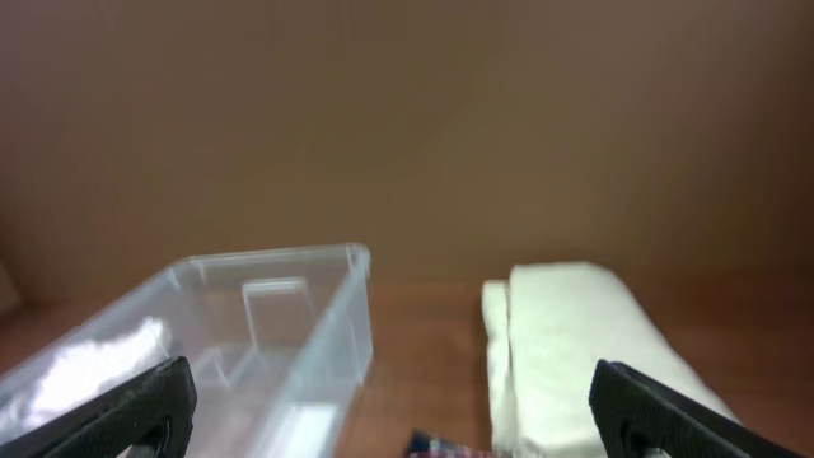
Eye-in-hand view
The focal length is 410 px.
jaw tips to the cream cloth @ [572, 344] forward along the gripper's axis - 258 mm
gripper lateral delta to the cream cloth @ [572, 344] - 170 mm right
